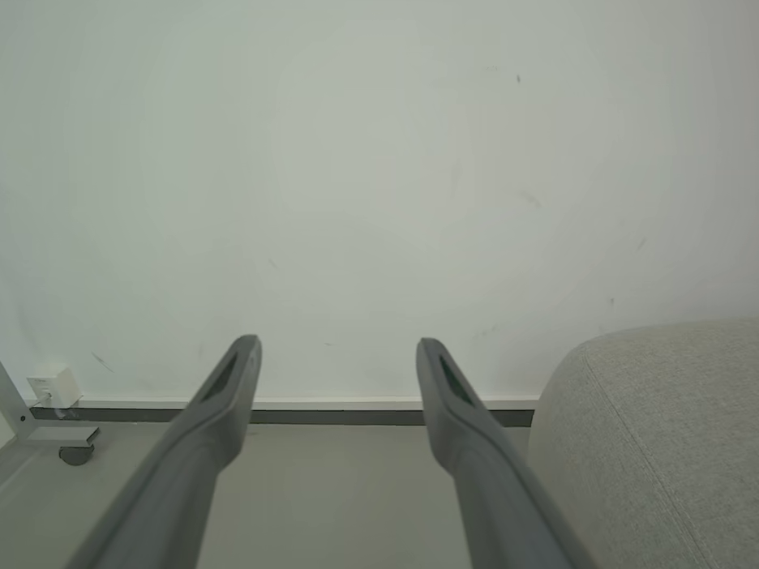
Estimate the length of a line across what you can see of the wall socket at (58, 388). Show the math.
Actual size ≈ 8.9 cm
Opposite edges: (37, 396), (75, 382)
Size in pixels = √((75 − 37)² + (396 − 382)²) = 40 px
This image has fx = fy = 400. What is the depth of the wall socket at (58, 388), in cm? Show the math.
Distance from the camera = focal length × actual size ÷ size in pixels = 400 × 8.9 ÷ 40 = 89.0 cm
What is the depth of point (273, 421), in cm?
87.2
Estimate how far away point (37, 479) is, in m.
0.827
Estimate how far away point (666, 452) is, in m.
0.280
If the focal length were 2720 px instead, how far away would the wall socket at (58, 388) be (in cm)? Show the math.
Distance from the camera = focal length × actual size ÷ size in pixels = 2720 × 8.9 ÷ 40 = 605.2 cm
